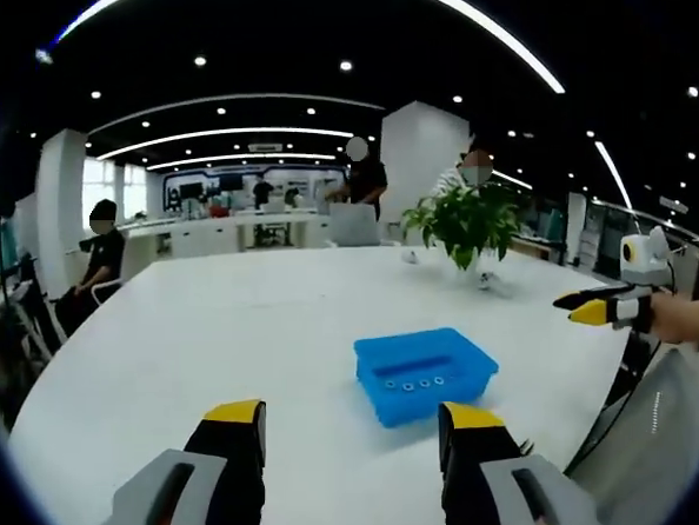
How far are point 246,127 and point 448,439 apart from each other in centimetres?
512.6

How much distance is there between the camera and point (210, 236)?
7.591ft

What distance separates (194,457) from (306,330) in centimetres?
40.5

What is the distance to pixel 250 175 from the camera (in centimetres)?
477.9

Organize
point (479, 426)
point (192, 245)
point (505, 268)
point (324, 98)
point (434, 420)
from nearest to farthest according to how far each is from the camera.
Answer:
point (479, 426)
point (434, 420)
point (505, 268)
point (192, 245)
point (324, 98)

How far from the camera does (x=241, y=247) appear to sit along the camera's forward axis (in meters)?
2.765

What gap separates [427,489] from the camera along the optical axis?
15.0 cm

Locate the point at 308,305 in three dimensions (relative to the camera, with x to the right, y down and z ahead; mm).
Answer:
(-93, 97, 554)

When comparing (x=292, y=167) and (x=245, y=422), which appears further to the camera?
(x=292, y=167)

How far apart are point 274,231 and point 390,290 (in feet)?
13.658

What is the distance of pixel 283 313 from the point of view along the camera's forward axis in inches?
20.02

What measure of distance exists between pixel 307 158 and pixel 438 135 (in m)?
2.927

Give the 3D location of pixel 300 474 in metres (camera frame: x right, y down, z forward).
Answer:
(-0.049, 0.200, 0.168)

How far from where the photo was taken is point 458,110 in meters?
2.942

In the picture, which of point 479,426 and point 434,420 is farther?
point 434,420

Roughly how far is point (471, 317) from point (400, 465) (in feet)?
1.358

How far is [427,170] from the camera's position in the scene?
2930 millimetres

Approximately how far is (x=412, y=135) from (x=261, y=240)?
318.0 centimetres

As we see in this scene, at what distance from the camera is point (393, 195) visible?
3392 millimetres

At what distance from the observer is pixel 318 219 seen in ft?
8.809

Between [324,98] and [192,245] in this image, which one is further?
[324,98]

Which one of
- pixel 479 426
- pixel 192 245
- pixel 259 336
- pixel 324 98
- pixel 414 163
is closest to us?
pixel 479 426

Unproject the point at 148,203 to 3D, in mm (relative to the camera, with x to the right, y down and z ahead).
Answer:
(-4918, -1588, 4501)
